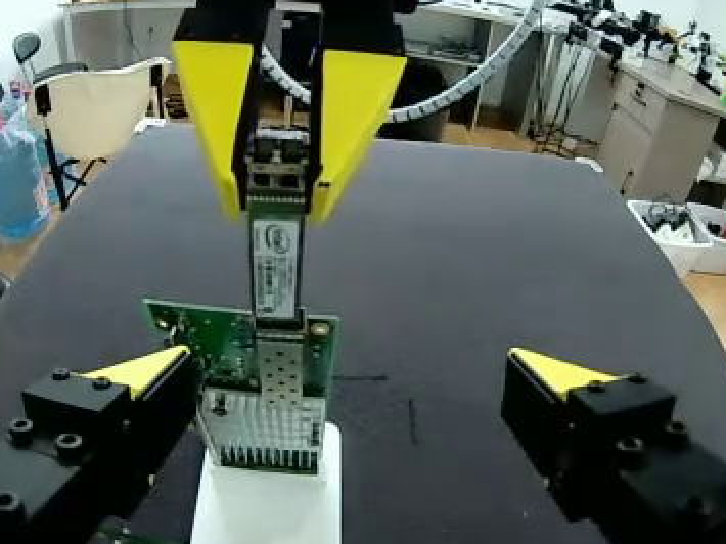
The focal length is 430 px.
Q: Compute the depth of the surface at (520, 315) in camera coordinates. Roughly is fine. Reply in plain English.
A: The camera is separated from the surface at (520, 315) by 14in.
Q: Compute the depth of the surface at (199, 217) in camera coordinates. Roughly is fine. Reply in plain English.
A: The camera is separated from the surface at (199, 217) by 16in.
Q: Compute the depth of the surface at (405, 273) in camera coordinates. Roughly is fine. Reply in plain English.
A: The camera is separated from the surface at (405, 273) by 15in.
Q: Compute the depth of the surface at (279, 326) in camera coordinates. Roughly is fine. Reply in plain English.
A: The camera is separated from the surface at (279, 326) by 5in.
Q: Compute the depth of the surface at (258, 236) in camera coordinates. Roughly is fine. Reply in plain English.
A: The camera is separated from the surface at (258, 236) by 5in.
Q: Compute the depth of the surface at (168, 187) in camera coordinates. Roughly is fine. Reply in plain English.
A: The camera is separated from the surface at (168, 187) by 17in.
